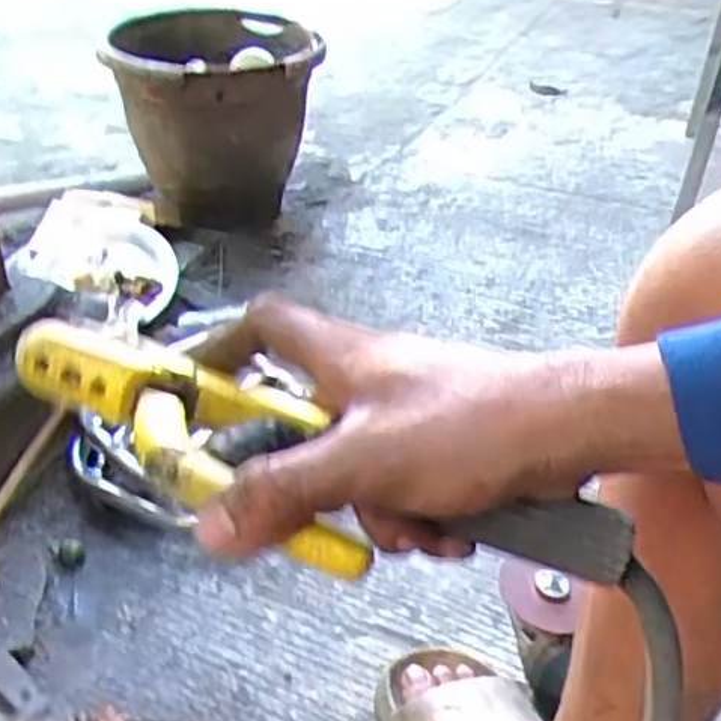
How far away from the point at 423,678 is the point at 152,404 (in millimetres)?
509

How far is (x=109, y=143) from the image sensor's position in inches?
70.35

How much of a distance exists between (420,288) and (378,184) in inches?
15.15

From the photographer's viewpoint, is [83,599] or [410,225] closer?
[83,599]

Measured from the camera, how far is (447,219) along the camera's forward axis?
1.521 m

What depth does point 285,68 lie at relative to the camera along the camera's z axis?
4.325 feet

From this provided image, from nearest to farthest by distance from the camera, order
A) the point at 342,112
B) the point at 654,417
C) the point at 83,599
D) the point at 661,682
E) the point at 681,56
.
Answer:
the point at 654,417 < the point at 661,682 < the point at 83,599 < the point at 342,112 < the point at 681,56

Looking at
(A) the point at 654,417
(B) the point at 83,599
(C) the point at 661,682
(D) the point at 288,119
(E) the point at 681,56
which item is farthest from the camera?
(E) the point at 681,56

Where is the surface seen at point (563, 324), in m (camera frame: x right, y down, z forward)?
(0.297, -0.053, 1.273)

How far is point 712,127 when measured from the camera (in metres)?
1.754

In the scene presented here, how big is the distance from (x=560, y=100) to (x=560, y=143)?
0.250m

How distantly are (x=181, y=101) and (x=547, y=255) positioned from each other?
2.037 feet

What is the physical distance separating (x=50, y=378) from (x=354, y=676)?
554 mm

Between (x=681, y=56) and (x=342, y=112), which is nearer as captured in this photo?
(x=342, y=112)

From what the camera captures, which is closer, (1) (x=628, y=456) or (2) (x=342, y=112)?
(1) (x=628, y=456)

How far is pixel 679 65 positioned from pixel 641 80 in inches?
6.93

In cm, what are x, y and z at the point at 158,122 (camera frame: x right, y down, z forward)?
(-31.6, -37.3, 137.6)

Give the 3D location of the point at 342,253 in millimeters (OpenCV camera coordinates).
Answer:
(-30, -176, 1443)

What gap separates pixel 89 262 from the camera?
1345 mm

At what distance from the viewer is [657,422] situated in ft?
0.932

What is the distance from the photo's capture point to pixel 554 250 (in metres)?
1.426

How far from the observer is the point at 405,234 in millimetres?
1476

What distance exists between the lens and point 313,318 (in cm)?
34.5
